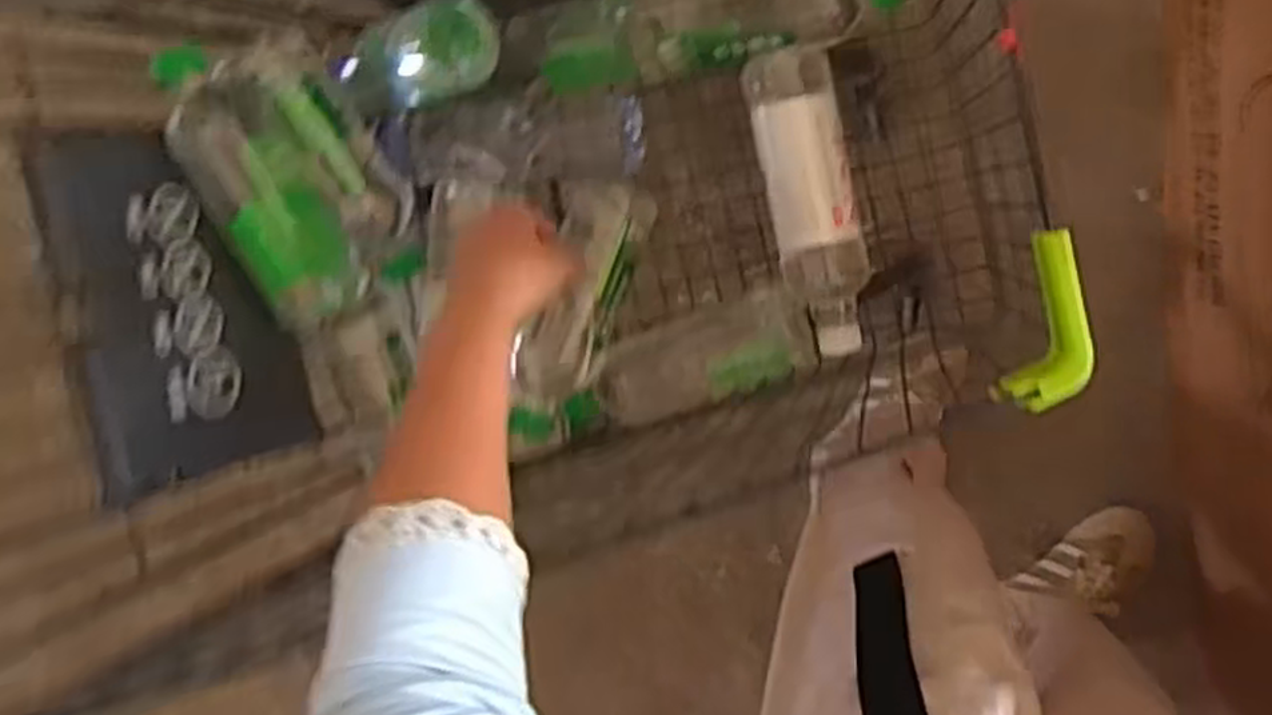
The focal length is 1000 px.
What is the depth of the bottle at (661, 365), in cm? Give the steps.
Edge pixels: (548, 410), (805, 323)
Real size ~ 20.9 cm
Apparent size = sqrt((805 - 548)**2 + (410 - 323)**2) = 271 px
Distance = focal length * real size / apparent size = 1000 * 20.9 / 271 = 77.1 cm
